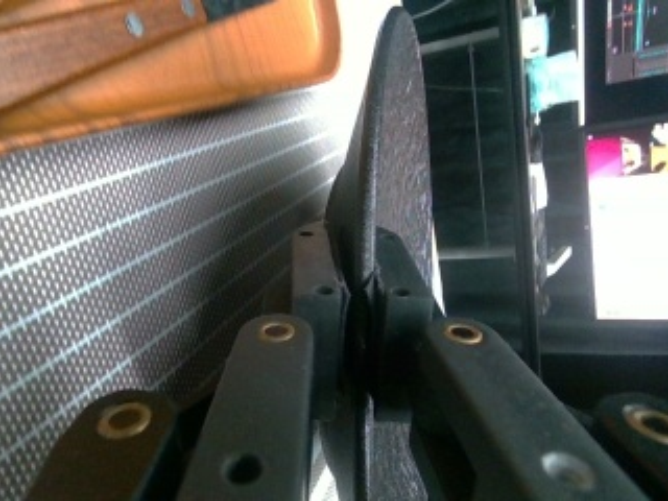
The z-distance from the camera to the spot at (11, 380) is 101 mm.
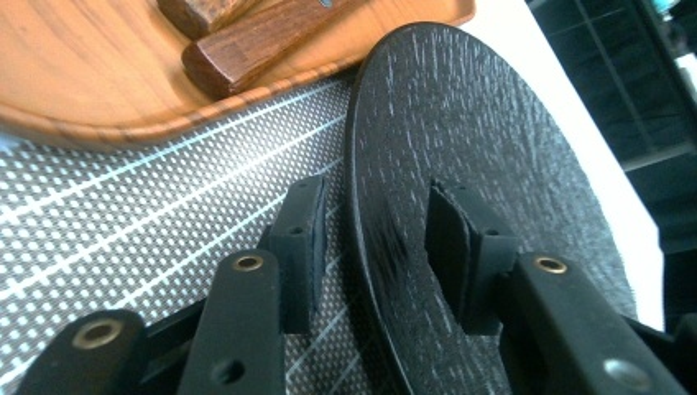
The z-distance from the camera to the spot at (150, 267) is 79 mm.
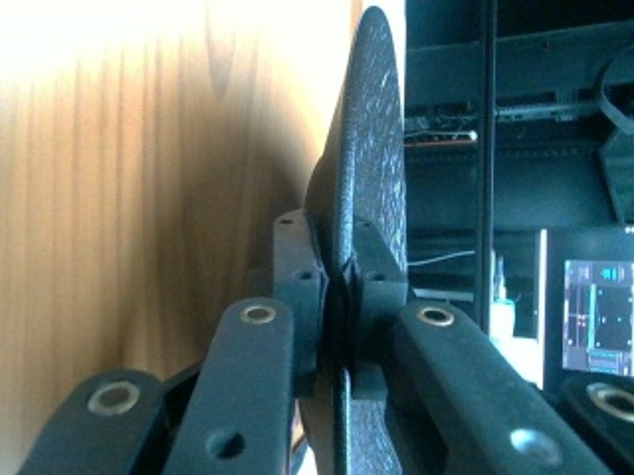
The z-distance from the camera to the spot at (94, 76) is 122 mm.
